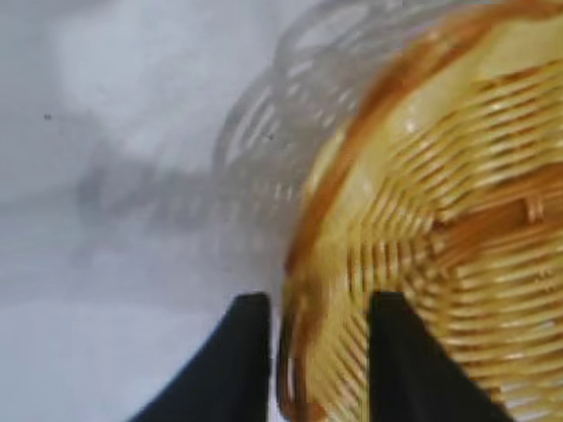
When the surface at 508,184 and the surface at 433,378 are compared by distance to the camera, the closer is the surface at 433,378.
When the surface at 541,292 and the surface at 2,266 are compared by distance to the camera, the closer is the surface at 2,266.
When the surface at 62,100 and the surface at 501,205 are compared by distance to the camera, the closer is the surface at 62,100.
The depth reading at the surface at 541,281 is 16.7 centimetres.
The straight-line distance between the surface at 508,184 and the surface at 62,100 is 9.7 centimetres.
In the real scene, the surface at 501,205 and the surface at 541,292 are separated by 2.5 centimetres, point to point.
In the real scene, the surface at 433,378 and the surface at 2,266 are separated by 8.7 centimetres, point to point.
